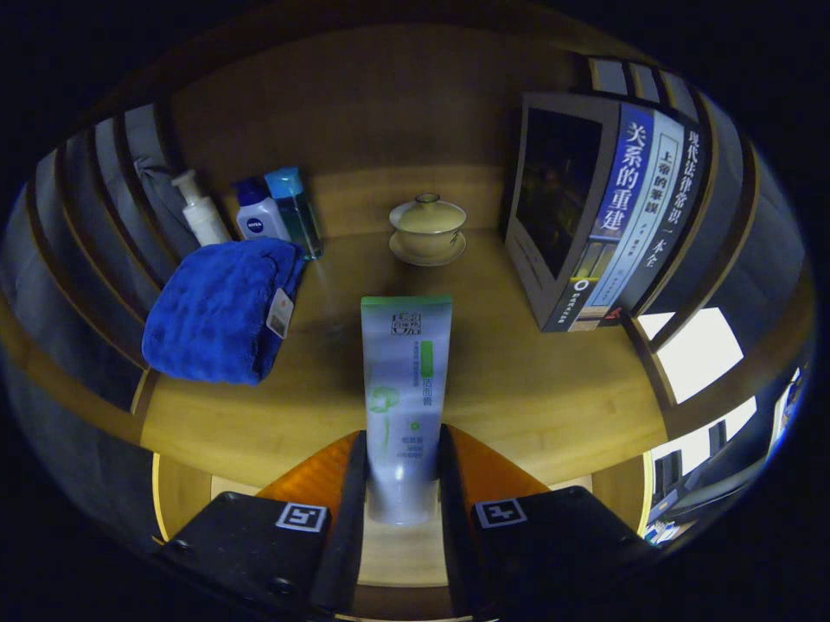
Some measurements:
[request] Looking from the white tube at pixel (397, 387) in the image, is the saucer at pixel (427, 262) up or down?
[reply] Up
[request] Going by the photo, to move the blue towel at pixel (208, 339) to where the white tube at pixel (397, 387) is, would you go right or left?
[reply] Right
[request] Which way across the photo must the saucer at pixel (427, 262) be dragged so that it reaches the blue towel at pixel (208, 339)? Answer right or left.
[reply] Left
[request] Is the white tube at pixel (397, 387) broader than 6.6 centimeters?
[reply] No
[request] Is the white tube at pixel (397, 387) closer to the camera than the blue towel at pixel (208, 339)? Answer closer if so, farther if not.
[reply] Closer
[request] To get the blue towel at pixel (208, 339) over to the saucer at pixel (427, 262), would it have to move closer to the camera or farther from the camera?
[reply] Farther
